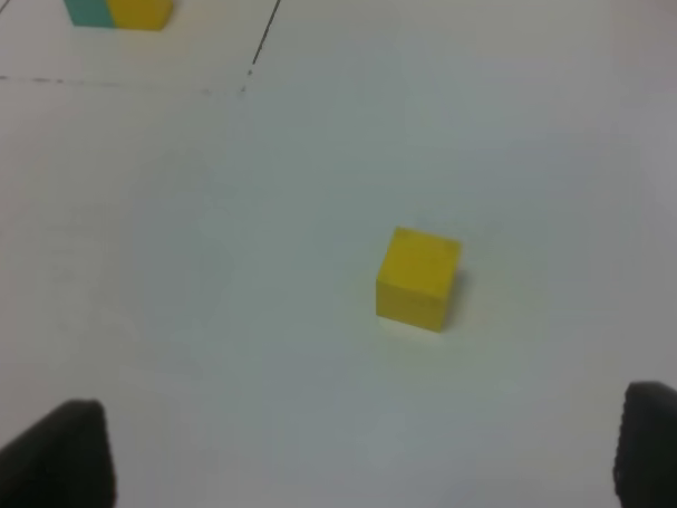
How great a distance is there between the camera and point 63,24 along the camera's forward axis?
23.12 inches

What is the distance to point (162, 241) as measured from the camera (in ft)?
1.432

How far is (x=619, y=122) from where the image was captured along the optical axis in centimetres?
49.6

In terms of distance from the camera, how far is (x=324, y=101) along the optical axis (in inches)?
20.42

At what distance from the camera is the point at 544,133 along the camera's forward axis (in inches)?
19.32

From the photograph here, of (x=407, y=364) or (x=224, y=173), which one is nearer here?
(x=407, y=364)

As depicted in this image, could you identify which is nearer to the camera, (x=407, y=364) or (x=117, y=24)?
(x=407, y=364)

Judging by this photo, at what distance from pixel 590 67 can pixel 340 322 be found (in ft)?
0.998

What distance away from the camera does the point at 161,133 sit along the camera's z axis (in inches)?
19.70

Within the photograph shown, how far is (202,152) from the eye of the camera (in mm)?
487

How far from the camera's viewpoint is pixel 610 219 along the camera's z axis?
43.9 cm

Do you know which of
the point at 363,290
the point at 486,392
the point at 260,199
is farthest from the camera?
the point at 260,199

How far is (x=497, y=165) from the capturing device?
1.548 ft

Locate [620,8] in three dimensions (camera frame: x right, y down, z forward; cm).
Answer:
(24.0, -20.9, 58.6)

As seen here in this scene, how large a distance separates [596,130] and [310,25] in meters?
0.249

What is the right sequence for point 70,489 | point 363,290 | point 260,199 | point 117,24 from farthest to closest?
point 117,24 > point 260,199 > point 363,290 > point 70,489

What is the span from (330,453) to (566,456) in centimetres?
11.8

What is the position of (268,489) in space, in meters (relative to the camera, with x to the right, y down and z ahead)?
(-0.035, 0.116, 0.336)

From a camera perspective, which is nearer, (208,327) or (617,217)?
(208,327)

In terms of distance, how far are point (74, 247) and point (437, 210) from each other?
0.235 metres

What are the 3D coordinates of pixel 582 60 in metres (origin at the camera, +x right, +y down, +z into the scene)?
(0.193, -0.152, 0.542)

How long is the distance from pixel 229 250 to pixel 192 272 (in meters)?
0.027

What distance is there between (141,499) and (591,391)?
23.8 cm
